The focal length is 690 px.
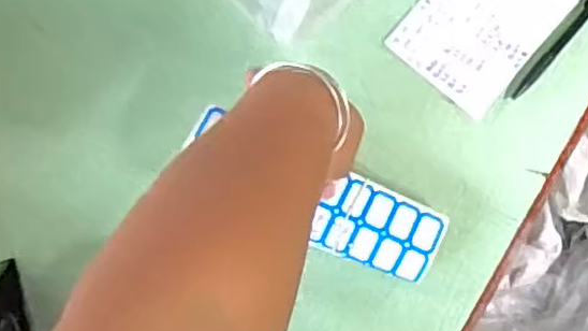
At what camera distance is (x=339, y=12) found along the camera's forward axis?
1.890 ft

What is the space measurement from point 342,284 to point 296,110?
226 mm

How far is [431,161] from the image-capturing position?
556mm

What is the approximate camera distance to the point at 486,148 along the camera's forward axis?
547 mm

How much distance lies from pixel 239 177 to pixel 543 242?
40.5 centimetres

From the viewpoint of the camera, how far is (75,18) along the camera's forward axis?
2.113 feet

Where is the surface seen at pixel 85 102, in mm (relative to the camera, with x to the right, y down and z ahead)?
(-174, -55, 633)

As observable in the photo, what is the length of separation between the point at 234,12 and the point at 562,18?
0.912ft

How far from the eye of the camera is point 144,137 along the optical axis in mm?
614

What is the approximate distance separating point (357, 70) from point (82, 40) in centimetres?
24.6

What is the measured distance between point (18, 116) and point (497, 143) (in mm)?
409

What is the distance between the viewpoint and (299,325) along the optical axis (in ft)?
1.841

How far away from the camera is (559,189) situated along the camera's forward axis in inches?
28.28

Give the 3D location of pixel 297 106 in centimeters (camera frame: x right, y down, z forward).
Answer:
(0.3, -3.2, 37.4)

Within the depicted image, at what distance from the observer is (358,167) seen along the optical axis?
1.821ft

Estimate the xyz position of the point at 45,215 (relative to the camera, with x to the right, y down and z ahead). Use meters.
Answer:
(-0.199, 0.039, 0.620)

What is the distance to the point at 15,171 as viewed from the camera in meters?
0.639

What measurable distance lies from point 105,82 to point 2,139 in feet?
0.325
